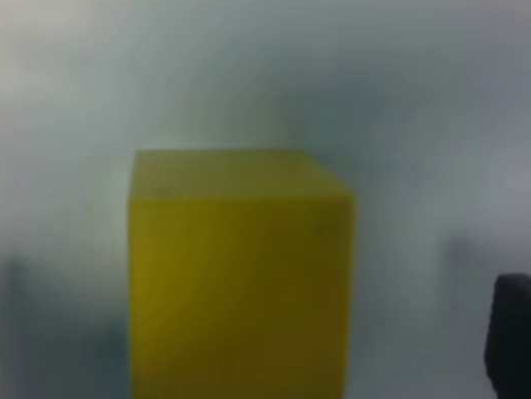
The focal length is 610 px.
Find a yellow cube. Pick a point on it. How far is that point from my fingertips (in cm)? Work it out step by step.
Where the fingertips would meet: pixel (222, 310), depth: about 12.0 cm
Yellow cube: pixel (242, 234), depth: about 11.3 cm
Ahead = object depth - fingertip depth = 11.3 - 12.0 = -0.7 cm
Right of the fingertips: about 0.4 cm
Down from the fingertips: about -1.6 cm
Straight-line distance = sqrt(ahead^2 + right^2 + down^2) = sqrt((-0.7)^2 + 0.4^2 + (-1.6)^2) = 1.8 cm
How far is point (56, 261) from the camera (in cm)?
15.4
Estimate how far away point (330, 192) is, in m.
0.117
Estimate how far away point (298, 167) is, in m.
0.138
